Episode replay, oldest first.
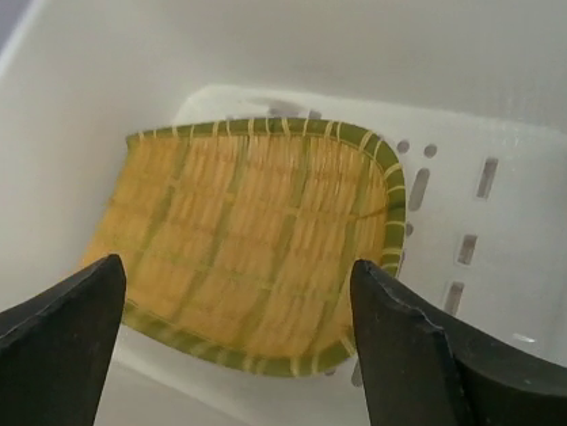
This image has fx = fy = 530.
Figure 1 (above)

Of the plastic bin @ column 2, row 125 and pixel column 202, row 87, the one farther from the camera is pixel column 202, row 87.
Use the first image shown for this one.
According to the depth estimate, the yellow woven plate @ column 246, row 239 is 35 centimeters from the camera.
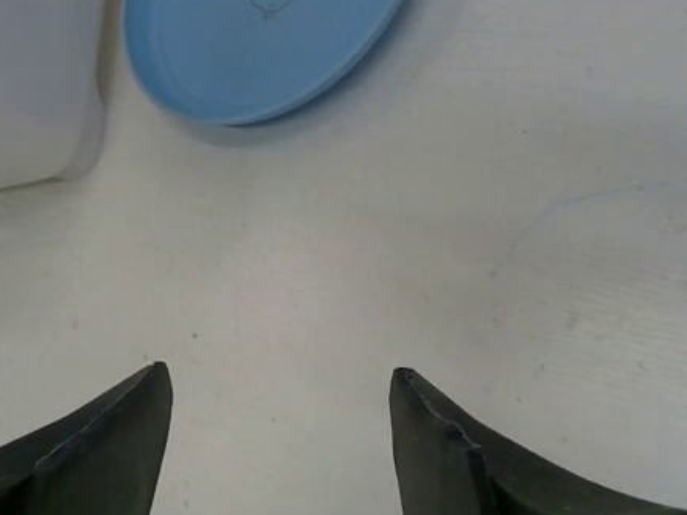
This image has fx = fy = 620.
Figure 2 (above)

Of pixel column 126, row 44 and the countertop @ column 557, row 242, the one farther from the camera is pixel column 126, row 44.
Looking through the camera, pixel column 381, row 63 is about 33 centimeters away.
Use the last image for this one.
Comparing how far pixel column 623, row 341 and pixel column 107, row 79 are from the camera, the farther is pixel column 107, row 79.
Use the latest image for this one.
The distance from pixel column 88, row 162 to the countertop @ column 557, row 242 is 30 centimeters.
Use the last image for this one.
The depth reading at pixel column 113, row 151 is 41 centimeters.
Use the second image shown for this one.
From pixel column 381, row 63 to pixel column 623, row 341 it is 18 centimeters.
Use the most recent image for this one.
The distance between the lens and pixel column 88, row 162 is 41 centimeters.
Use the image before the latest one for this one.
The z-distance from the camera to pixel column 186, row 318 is 34 centimeters.
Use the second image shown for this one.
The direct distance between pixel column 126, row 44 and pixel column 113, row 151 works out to 7 centimeters.
